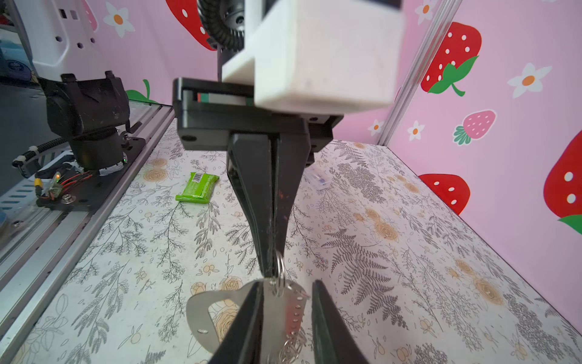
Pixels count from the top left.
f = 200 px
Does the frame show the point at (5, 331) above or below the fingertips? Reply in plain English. The point at (5, 331) appears below the fingertips in the frame.
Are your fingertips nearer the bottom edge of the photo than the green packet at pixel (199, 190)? Yes.
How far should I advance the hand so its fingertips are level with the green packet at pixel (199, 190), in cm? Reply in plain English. Moving straight along its axis, the tool tip reaches the level of the green packet at pixel (199, 190) after 25.1 centimeters.
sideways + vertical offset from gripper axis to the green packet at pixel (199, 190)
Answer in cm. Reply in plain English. To line the gripper up with the green packet at pixel (199, 190) in its own frame, it should move 15.2 centimeters left and 9.3 centimeters down.
